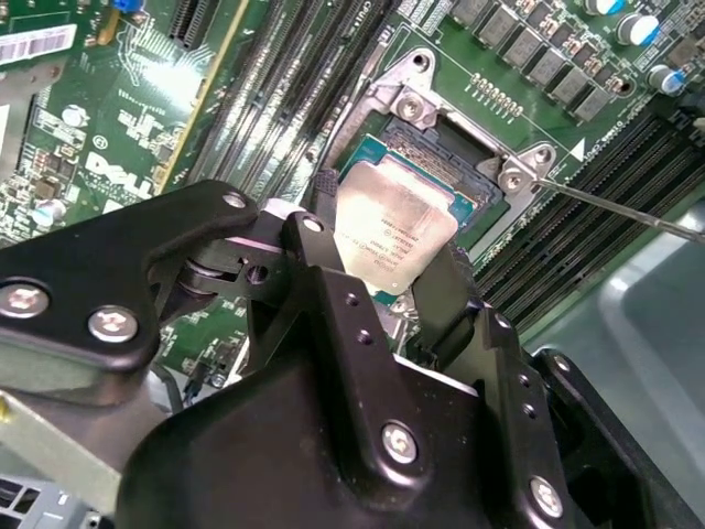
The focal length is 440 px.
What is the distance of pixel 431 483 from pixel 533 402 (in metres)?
0.03

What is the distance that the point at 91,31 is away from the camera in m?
0.12

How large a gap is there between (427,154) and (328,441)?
0.12m

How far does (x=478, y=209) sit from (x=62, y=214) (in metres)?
0.17

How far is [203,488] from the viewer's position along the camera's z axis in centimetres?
5.0

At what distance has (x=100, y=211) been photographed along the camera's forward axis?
179mm

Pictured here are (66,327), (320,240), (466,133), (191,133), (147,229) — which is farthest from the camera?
(466,133)

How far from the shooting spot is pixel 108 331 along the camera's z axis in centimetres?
6.0

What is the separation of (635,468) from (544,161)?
4.24 inches

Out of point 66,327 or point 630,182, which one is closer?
point 66,327

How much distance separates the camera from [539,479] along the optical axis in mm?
69

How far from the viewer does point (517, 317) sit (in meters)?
0.20

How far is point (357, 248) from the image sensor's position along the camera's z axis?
0.15 m

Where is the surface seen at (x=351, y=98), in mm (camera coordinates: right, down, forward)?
(0, -56, 149)

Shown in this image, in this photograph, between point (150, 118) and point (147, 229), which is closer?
point (147, 229)

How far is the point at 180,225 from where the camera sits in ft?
0.29

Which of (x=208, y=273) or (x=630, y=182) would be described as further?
(x=630, y=182)

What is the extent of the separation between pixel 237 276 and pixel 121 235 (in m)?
0.03

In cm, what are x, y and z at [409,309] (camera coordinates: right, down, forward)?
(2.6, 2.1, 19.4)

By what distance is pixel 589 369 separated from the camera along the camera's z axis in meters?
0.17

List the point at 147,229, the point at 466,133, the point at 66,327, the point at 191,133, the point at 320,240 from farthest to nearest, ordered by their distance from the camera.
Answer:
1. the point at 466,133
2. the point at 191,133
3. the point at 320,240
4. the point at 147,229
5. the point at 66,327

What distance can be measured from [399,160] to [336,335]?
0.09 meters

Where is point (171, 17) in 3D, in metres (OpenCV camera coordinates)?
(-0.057, -0.078, 0.138)
